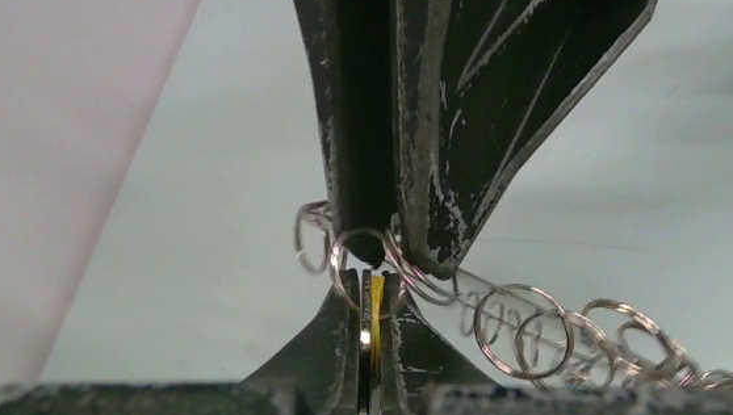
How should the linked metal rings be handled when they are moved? Lift them slowly so the loops don't tangle or snag on the gripper.
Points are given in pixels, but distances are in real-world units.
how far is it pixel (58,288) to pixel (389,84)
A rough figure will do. 653 mm.
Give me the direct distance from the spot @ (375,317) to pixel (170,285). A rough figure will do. 553 mm.
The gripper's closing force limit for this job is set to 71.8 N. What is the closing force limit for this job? 71.8 N
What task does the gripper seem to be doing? Handling linked metal rings
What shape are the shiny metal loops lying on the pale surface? They are round, like open circles.
